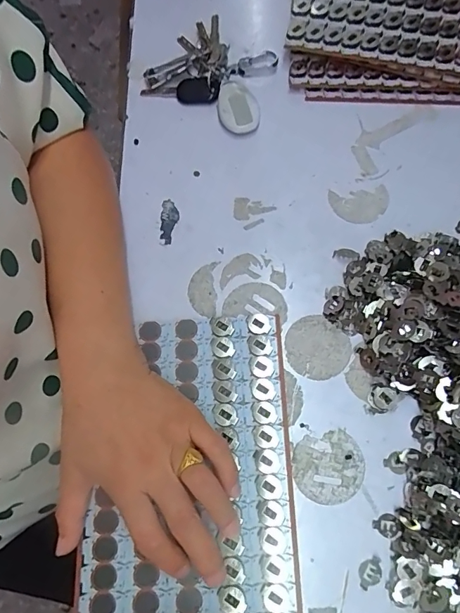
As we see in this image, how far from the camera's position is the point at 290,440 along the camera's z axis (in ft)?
1.004

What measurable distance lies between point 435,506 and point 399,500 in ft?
0.080

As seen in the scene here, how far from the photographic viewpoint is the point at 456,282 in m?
0.313

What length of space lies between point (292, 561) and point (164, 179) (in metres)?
0.344

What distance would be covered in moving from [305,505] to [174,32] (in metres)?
0.542

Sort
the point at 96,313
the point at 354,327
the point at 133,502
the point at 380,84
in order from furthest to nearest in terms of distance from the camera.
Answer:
the point at 380,84 → the point at 354,327 → the point at 96,313 → the point at 133,502

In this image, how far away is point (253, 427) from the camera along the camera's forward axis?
0.307m

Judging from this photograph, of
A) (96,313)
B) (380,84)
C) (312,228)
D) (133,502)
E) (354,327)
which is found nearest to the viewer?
(133,502)

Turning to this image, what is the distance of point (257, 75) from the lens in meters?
0.442

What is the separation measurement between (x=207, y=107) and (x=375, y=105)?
0.167 meters

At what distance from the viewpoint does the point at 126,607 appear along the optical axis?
10.58 inches

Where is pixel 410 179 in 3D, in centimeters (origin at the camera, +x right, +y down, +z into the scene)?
(17.1, -11.7, 38.9)

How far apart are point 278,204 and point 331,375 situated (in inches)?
6.48

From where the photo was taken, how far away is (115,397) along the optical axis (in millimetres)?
277

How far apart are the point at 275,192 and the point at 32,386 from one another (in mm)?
263

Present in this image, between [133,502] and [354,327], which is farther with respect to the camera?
[354,327]

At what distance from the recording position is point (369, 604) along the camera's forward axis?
0.856ft

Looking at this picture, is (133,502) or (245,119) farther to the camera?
(245,119)

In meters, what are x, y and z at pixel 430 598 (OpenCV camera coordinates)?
(0.138, 0.202, 0.256)

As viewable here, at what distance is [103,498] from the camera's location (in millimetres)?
297

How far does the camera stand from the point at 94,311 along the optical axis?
0.293 metres

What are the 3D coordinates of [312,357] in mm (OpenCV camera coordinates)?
(68, 44, 328)

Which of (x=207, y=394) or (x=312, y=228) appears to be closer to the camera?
(x=207, y=394)
